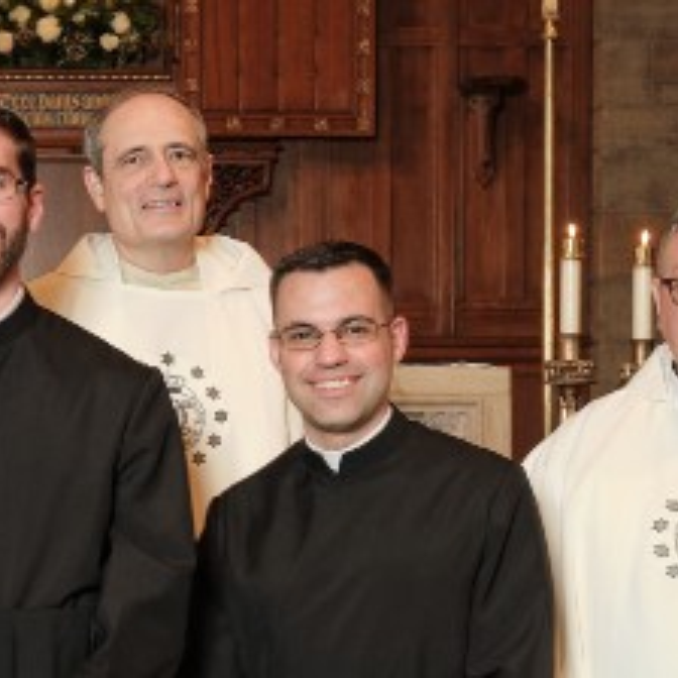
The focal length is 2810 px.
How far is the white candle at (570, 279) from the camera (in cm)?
565.6
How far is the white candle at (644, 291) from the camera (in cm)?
537.5
